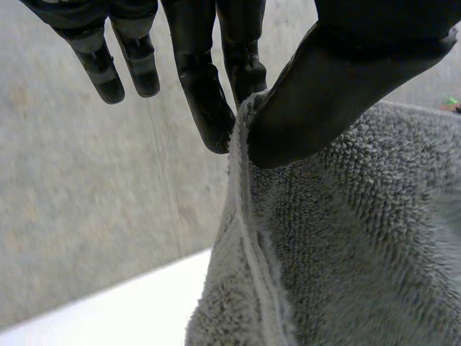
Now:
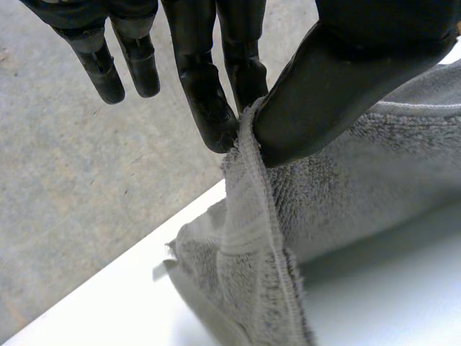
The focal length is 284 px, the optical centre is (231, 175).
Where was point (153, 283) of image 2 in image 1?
out of view
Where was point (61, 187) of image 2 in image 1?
[19, 227]
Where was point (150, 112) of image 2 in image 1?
[133, 181]
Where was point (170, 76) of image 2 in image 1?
[163, 154]
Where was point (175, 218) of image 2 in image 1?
[119, 288]
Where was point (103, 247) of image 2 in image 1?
[34, 299]
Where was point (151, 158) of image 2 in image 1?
[118, 223]
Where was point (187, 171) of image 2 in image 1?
[148, 244]
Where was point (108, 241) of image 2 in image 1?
[42, 294]
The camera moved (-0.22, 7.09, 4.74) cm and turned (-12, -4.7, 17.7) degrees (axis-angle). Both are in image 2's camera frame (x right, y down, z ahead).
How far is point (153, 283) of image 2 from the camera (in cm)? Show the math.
Same point in image 1: out of view, so can't triangulate
Estimated depth ≈ 40.0 cm
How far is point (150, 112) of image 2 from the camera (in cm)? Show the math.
Same point in image 1: (133, 181)
Lens distortion: small
Without the rotation = (133, 181) rotated by (12, 4.7, -17.7) degrees = (155, 148)
Parallax in y = 148 - 112 = 36 px
Pixels from centre = 148 - 175 = -27 px
Depth = (focal length × move down - pixels from centre × move ahead) / parallax = (284 × 7.09 - (-27) × 4.74) / 36 = (2013.56 - (-127.98)) / 36 = 2141.54 / 36 = 59.5 cm
